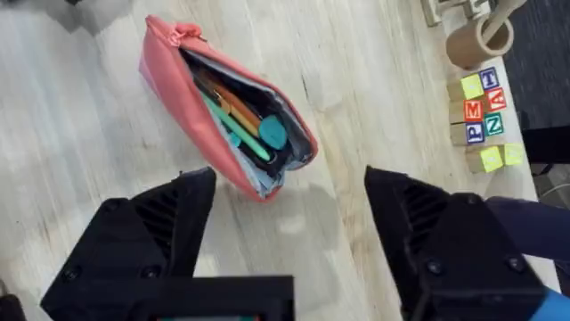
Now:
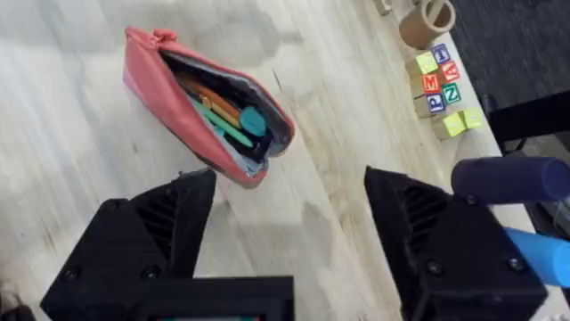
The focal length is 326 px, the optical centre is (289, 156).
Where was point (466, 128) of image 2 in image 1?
[503, 165]
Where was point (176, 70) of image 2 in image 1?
[196, 68]
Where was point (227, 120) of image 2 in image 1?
[245, 127]
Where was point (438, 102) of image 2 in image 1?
[478, 132]
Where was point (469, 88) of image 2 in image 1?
[514, 121]
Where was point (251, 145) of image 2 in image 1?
[268, 158]
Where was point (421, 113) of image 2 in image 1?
[456, 141]
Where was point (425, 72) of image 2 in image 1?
[468, 97]
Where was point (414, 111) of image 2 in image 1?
[449, 138]
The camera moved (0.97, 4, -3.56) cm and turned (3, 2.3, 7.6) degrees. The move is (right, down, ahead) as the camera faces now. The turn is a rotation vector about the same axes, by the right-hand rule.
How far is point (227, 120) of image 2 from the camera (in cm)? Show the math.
Match in image 1: (245, 127)
Lens distortion: small
Corrected for the turn = (245, 127) rotated by (-3, -2.3, -7.6) degrees = (229, 151)
Parallax in y = 151 − 120 = 31 px
Pixels from centre = 151 − 156 = -5 px
Depth = (focal length × move down − pixels from centre × move ahead) / parallax = (326 × 4 − (-5) × (-3.56)) / 31 = (1304 − 17.8) / 31 = 1286.2 / 31 = 41.5 cm
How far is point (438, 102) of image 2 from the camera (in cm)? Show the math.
Match in image 1: (478, 132)
Lens distortion: small
Corrected for the turn = (478, 132) rotated by (-3, -2.3, -7.6) degrees = (457, 126)
Parallax in y = 126 − 102 = 24 px
Pixels from centre = 126 − 156 = -30 px
Depth = (focal length × move down − pixels from centre × move ahead) / parallax = (326 × 4 − (-30) × (-3.56)) / 24 = (1304 − 106.8) / 24 = 1197.2 / 24 = 49.9 cm
